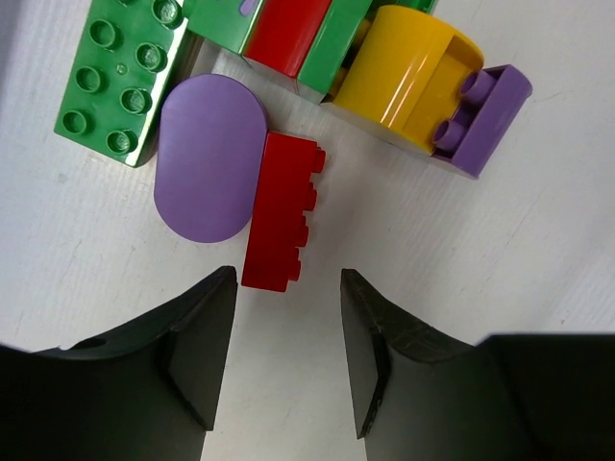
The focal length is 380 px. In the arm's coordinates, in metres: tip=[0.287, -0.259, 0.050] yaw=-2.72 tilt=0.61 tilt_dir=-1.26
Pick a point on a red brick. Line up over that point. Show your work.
Red brick: pixel (281, 214)
Spot straight below the gripper: (286, 269)
Gap right in the image ≈ -0.002 m
Gap up in the image ≈ 0.023 m
Image right, in the arm's axes = (cos(yaw), sin(yaw)) = (cos(-2.72), sin(-2.72)) = (-0.912, -0.409)
Image up, in the arm's axes = (-sin(yaw), cos(yaw)) = (0.409, -0.912)
Move = gap right · image right + gap up · image up = -0.002 · (-0.912, -0.409) + 0.023 · (0.409, -0.912) = (0.011, -0.020) m
Target = tip + move = (0.287, -0.259) + (0.011, -0.020) = (0.298, -0.279) m
Length of the move = √(0.011² + (-0.020)²) = 0.023 m
Lined up before moving (within 0.02 m)? 0.023 ≥ 0.02, so no
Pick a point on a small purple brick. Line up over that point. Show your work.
Small purple brick: pixel (485, 107)
Spot straight below the gripper: (286, 269)
Gap right in the image ≈ 0.060 m
Gap up in the image ≈ 0.062 m
Image right, in the arm's axes = (cos(yaw), sin(yaw)) = (cos(-2.72), sin(-2.72)) = (-0.912, -0.409)
Image up, in the arm's axes = (-sin(yaw), cos(yaw)) = (0.409, -0.912)
Move = gap right · image right + gap up · image up = 0.060 · (-0.912, -0.409) + 0.062 · (0.409, -0.912) = (-0.029, -0.081) m
Target = tip + move = (0.287, -0.259) + (-0.029, -0.081) = (0.258, -0.340) m
Length of the move = √((-0.029)² + (-0.081)²) = 0.086 m
Lined up before moving (within 0.02 m)? 0.086 ≥ 0.02, so no
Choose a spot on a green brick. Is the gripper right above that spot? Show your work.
Green brick: pixel (120, 81)
Spot straight below the gripper: (286, 269)
Gap right in the image ≈ -0.057 m
Gap up in the image ≈ 0.073 m
Image right, in the arm's axes = (cos(yaw), sin(yaw)) = (cos(-2.72), sin(-2.72)) = (-0.912, -0.409)
Image up, in the arm's axes = (-sin(yaw), cos(yaw)) = (0.409, -0.912)
Move = gap right · image right + gap up · image up = -0.057 · (-0.912, -0.409) + 0.073 · (0.409, -0.912) = (0.082, -0.043) m
Target = tip + move = (0.287, -0.259) + (0.082, -0.043) = (0.369, -0.302) m
Length of the move = √(0.082² + (-0.043)²) = 0.093 m
Lined up (within 0.02 m)? 0.093 ≥ 0.02, so no
